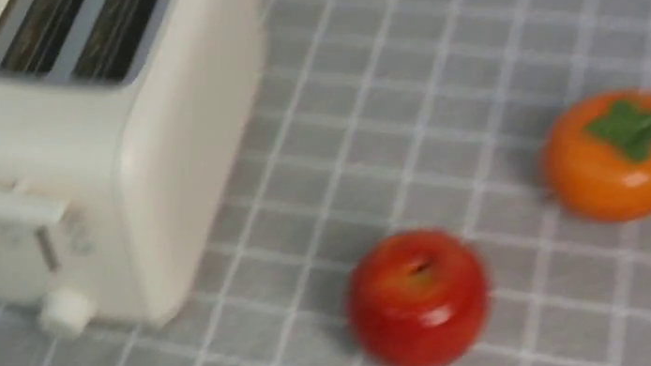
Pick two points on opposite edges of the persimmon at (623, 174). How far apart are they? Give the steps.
True size: about 8.0 cm
Endpoints: (623, 89), (623, 221)
Size in pixels = 221 - 89 = 132 px
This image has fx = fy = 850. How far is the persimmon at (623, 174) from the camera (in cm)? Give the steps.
Depth = focal length * true size / size in pixels = 850 * 8.0 / 132 = 51.5 cm
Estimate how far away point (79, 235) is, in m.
0.445
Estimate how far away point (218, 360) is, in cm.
53.1
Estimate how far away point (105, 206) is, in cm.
42.1
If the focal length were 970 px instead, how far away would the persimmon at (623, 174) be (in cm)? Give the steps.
Depth = focal length * true size / size in pixels = 970 * 8.0 / 132 = 58.8 cm
